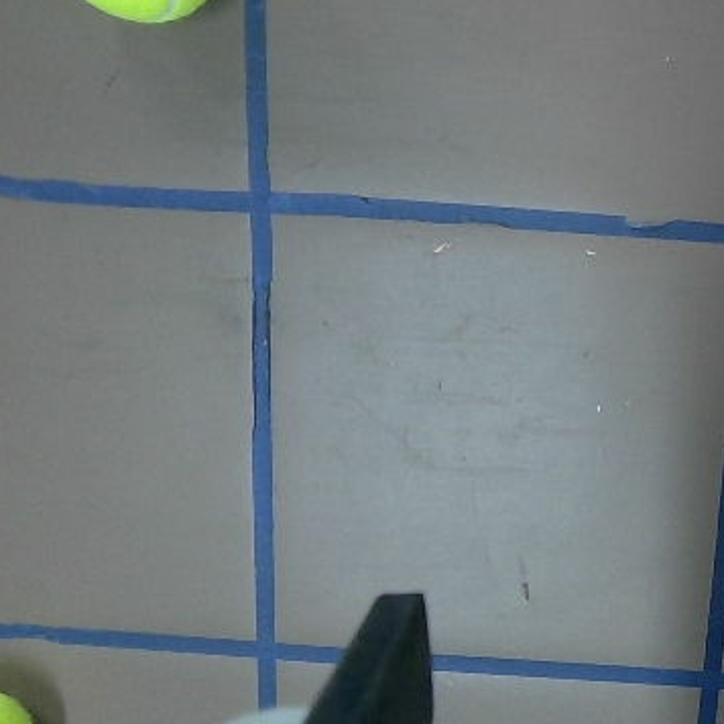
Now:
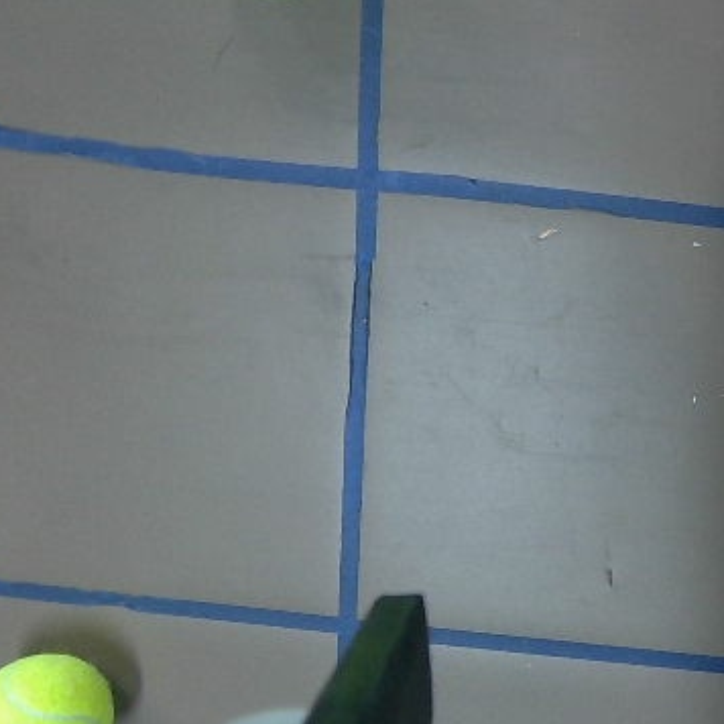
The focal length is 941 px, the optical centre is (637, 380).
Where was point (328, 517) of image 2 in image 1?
[240, 541]
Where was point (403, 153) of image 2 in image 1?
[294, 174]
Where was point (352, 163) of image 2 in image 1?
[244, 186]
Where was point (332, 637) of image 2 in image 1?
[251, 661]
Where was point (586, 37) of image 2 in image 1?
[469, 52]
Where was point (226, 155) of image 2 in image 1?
[120, 185]
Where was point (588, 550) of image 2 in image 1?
[502, 564]
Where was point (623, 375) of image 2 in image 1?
[526, 386]
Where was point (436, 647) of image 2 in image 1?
hidden
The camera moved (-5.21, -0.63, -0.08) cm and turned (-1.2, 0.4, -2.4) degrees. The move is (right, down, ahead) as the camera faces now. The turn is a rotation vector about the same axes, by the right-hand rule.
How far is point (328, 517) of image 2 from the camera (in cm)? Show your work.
In image 1: (240, 541)
Lens distortion: small
Without the rotation = (240, 541) rotated by (1.2, -0.4, 2.4) degrees = (228, 504)
Parallax in x = 228 − 328 = -100 px
Pixels from centre = 228 − 637 = -409 px
Depth = (focal length × move right − pixels from centre × move ahead) / parallax = (941 × (-5.21) − (-409) × (-0.08)) / (-100) = (-4902.61 − 32.72) / (-100) = -4935.33 / (-100) = 49.4 cm
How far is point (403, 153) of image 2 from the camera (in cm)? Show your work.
In image 1: (294, 174)
Lens distortion: small
Without the rotation = (294, 174) rotated by (1.2, -0.4, 2.4) degrees = (294, 138)
Parallax in x = 294 − 403 = -109 px
Pixels from centre = 294 − 637 = -343 px
Depth = (focal length × move right − pixels from centre × move ahead) / parallax = (941 × (-5.21) − (-343) × (-0.08)) / (-109) = (-4902.61 − 27.44) / (-109) = -4930.05 / (-109) = 45.2 cm
